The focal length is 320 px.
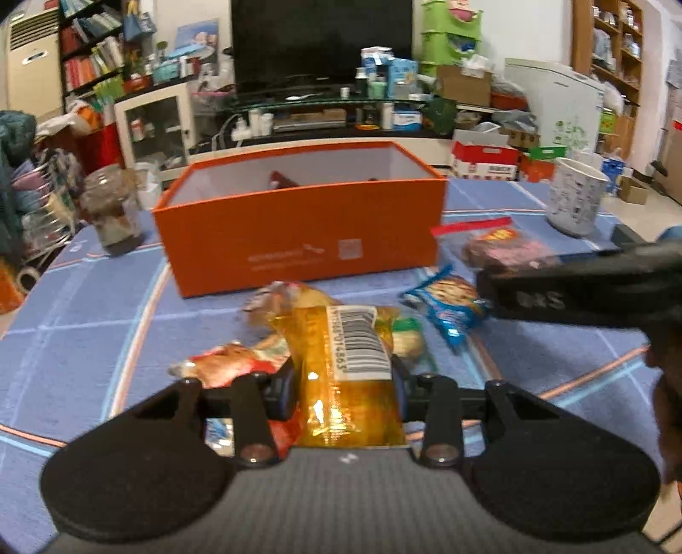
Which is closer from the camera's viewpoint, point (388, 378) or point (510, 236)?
point (388, 378)

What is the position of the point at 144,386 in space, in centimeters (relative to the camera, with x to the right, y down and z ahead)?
(-17.1, 8.6, 21.3)

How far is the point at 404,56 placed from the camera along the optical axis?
137.7cm

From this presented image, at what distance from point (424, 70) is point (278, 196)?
183.5 centimetres

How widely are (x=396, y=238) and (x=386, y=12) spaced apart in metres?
1.653

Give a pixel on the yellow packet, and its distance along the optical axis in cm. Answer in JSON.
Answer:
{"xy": [341, 367], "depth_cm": 11.4}

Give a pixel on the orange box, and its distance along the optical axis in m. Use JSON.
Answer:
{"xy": [298, 230], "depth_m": 0.280}

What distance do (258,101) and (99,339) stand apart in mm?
1515

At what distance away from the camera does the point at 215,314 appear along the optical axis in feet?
0.929

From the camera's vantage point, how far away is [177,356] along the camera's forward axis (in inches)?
9.50

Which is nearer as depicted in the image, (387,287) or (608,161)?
(387,287)

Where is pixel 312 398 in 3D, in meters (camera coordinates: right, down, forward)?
(-0.014, 0.041, 0.109)

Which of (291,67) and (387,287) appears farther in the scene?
(291,67)

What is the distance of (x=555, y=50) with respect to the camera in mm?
1465

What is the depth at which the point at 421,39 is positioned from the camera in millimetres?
1493

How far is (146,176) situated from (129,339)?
1.394 metres

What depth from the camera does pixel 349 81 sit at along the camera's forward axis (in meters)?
1.457

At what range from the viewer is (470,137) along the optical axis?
1.364 meters

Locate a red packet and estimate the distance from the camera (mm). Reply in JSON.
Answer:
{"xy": [230, 362], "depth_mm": 200}

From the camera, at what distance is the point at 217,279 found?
291mm
